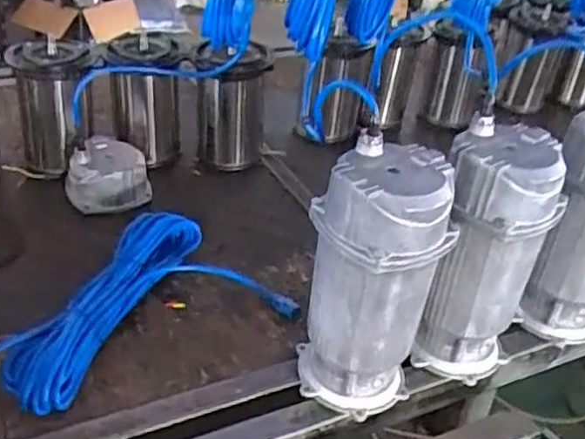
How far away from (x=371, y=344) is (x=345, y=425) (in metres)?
0.129

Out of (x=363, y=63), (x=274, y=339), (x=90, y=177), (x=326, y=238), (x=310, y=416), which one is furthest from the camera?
(x=363, y=63)

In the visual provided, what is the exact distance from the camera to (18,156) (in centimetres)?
124.9

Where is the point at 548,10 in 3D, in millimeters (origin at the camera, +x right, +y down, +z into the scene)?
(569, -468, 1550)

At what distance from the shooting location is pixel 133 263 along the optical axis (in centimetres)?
92.7

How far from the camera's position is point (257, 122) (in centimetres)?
130.2

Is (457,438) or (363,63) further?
(363,63)

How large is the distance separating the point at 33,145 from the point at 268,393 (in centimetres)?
71.0

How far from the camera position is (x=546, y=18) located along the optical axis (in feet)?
5.065

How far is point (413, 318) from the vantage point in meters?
0.729

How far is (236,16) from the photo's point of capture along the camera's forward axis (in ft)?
2.919

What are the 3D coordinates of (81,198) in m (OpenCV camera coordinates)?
(-0.344, -0.035, 1.095)

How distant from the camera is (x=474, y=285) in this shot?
0.778 metres

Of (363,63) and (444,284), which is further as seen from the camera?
(363,63)

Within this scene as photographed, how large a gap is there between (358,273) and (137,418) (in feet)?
0.983

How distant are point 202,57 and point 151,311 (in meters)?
0.457

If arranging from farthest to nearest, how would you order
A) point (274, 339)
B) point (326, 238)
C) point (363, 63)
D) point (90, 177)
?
point (363, 63) > point (90, 177) > point (274, 339) > point (326, 238)

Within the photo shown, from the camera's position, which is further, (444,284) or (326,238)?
(444,284)

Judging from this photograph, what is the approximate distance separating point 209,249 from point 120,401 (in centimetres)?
30.8

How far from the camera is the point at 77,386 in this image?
761 millimetres

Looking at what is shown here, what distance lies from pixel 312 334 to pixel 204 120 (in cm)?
57.7

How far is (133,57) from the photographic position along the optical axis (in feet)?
3.710

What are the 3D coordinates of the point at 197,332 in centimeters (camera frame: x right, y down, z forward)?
(-12.3, 14.5, 87.7)
